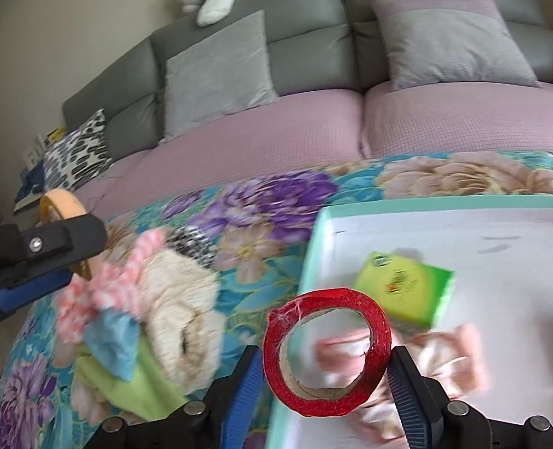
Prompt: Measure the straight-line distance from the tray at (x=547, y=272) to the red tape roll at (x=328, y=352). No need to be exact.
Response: 0.19 metres

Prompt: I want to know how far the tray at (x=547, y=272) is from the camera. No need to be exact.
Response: 0.15 metres

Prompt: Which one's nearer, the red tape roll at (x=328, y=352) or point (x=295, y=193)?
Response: the red tape roll at (x=328, y=352)

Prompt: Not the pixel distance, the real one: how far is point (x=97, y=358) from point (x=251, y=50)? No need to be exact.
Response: 0.90 metres

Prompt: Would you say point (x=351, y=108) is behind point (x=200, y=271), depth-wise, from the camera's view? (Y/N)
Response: Y

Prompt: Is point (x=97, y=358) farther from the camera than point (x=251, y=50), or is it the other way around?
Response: point (x=251, y=50)

